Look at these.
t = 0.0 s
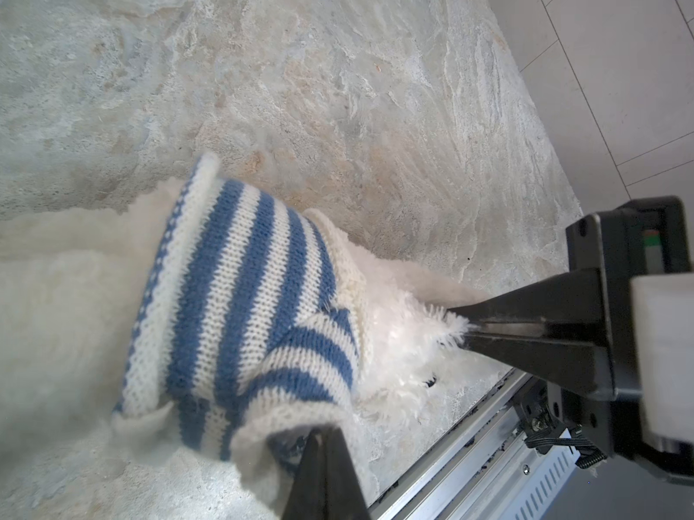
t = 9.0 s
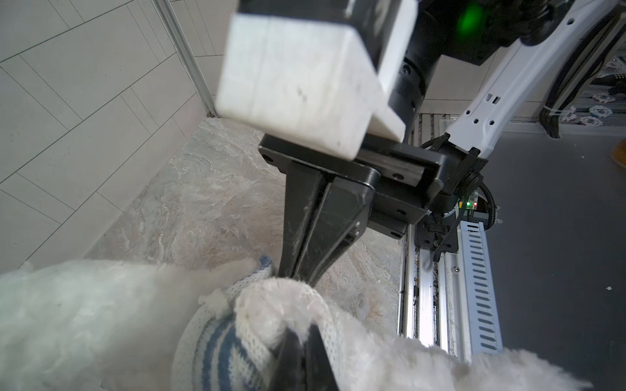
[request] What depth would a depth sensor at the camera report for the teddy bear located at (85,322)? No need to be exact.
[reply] 12 cm.
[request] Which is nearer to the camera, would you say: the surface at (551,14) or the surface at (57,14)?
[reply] The surface at (551,14).
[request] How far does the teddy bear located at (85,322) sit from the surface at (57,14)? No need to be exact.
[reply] 67 cm.
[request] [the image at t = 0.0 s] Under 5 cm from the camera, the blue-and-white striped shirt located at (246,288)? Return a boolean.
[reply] False
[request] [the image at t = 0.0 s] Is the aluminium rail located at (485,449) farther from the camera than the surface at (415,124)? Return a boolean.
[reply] False
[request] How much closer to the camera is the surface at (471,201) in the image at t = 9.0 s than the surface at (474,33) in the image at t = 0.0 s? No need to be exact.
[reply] 8 cm.
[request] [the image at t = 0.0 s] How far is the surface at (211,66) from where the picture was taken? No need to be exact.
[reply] 29 cm.
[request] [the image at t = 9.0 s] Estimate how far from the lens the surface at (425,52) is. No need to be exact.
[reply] 14 cm.
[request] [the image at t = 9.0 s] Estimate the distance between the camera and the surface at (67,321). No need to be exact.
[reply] 12 cm.
